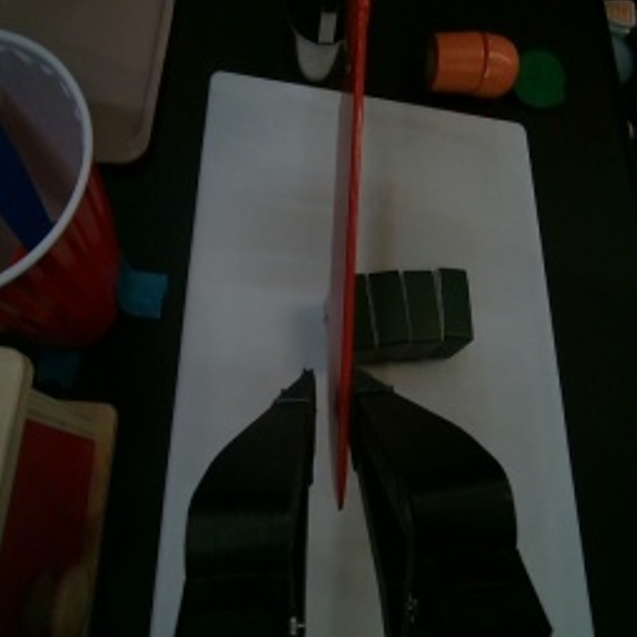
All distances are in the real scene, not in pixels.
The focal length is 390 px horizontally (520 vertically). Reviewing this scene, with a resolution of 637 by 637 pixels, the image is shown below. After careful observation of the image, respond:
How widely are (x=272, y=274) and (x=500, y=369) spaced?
0.162 metres

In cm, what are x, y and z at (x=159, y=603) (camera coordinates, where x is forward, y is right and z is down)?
(20.8, -8.6, 11.6)

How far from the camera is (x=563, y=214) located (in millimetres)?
306

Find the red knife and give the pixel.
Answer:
(347, 201)

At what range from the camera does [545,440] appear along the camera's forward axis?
0.249 metres

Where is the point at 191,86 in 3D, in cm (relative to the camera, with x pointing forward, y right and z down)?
(31.1, -10.2, -14.0)

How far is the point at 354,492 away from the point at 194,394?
0.108 meters

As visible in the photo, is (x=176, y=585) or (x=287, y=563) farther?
(x=176, y=585)

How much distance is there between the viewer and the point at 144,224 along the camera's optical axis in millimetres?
272

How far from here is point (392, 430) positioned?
0.091 meters

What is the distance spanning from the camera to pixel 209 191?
0.280m

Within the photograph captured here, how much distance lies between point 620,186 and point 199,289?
346 mm

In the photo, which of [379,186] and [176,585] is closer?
[176,585]

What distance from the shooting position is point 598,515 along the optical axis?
0.790ft

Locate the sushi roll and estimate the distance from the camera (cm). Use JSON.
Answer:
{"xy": [412, 312], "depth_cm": 22.9}

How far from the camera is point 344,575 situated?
218 mm

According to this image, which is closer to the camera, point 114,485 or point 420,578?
point 420,578

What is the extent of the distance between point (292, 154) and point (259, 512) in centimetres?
25.4

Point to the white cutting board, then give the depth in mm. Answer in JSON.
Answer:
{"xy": [262, 226], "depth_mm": 274}

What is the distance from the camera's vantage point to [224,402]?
0.778 ft
